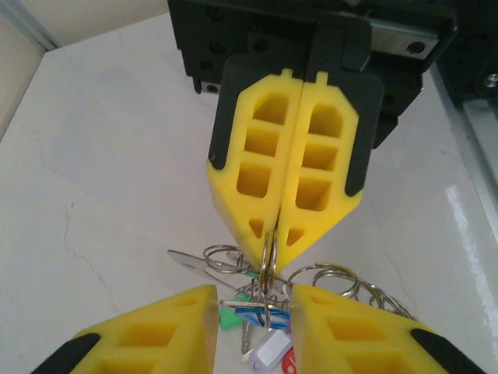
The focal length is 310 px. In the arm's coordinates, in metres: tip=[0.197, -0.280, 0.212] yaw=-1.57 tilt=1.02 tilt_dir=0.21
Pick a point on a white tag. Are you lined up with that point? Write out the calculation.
White tag: at (268, 346)
Where the gripper would land, going straight down: (329, 341)
Gap right in the picture ≈ -0.052 m
Gap up in the picture ≈ -0.002 m
Picture right, in the arm's axes = (cos(yaw), sin(yaw)) = (cos(-1.57), sin(-1.57)) = (0.001, -1.000)
Picture up, in the arm's axes = (-sin(yaw), cos(yaw)) = (1.000, 0.001)
Move = gap right * picture right + gap up * picture up = -0.052 * (0.001, -1.000) + (-0.002) * (1.000, 0.001) = (-0.002, 0.052) m
Goal = tip + move = (0.197, -0.280) + (-0.002, 0.052) = (0.195, -0.228) m
Length of the move = sqrt((-0.002)^2 + 0.052^2) = 0.052 m
Lined up (within 0.02 m)? 0.052 >= 0.02, so no
